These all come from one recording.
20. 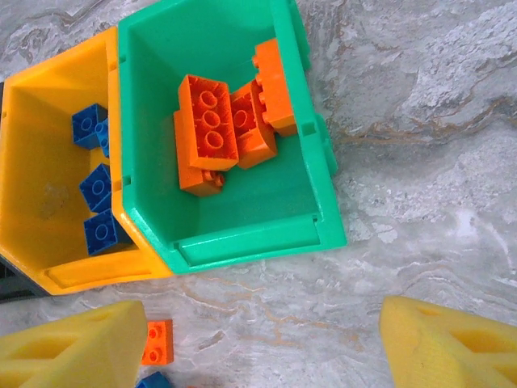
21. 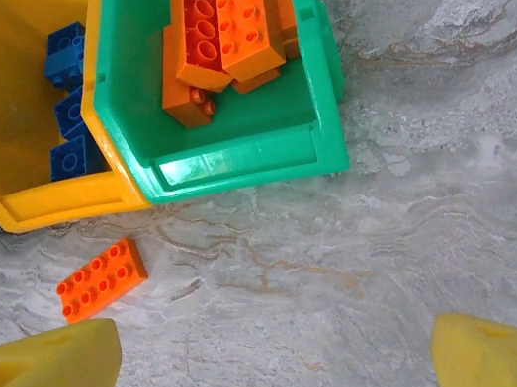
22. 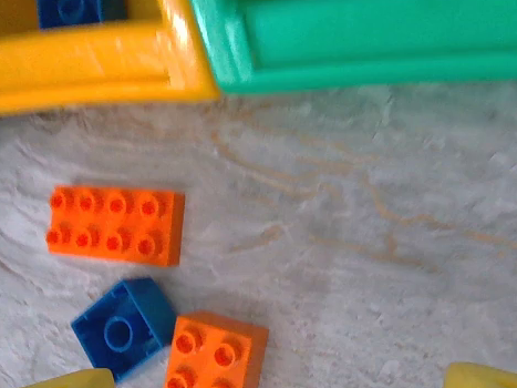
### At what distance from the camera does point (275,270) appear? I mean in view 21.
0.227 metres

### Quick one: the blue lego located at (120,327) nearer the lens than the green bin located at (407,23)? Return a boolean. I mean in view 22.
False

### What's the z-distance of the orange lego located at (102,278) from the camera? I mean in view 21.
0.256 metres

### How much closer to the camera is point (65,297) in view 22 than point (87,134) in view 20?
0.093 metres

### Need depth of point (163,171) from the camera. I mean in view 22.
0.195 metres

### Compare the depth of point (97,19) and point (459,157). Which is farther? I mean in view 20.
Point (97,19)

